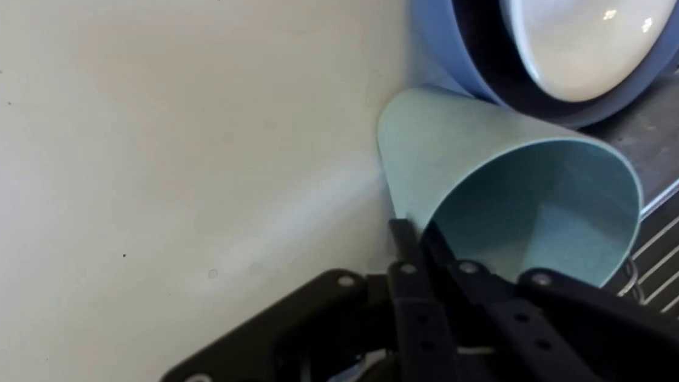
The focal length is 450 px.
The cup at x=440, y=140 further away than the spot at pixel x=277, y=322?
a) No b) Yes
b
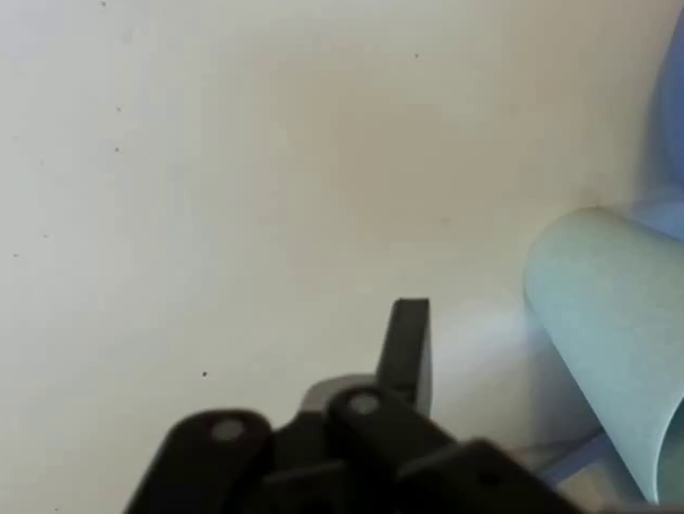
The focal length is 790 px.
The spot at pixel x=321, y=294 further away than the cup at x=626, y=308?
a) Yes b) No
a
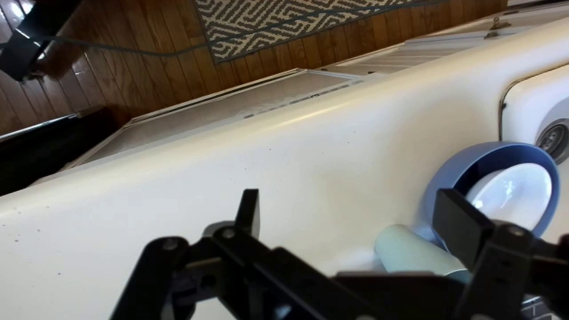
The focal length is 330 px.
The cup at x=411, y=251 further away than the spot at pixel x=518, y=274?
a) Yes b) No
a
